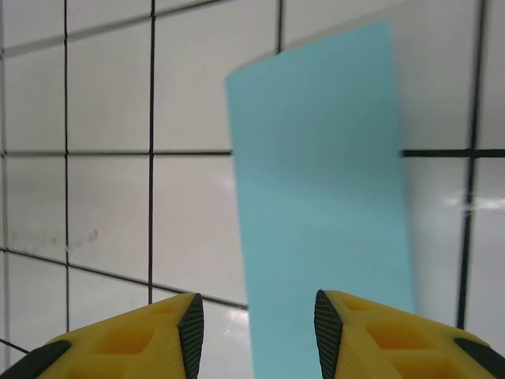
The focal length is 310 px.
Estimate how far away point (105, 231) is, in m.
0.26
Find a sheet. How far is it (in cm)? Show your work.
Position in the image: (323, 182)
Edges: (239, 211), (404, 195)
Span in pixels = √((404 - 239)² + (211 - 195)²) = 166 px
Physical span ≈ 9.7 cm
Depth = focal length × physical span / span in pixels = 310 × 9.7 / 166 = 18.1 cm
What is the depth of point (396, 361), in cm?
5.6
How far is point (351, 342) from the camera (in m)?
0.06
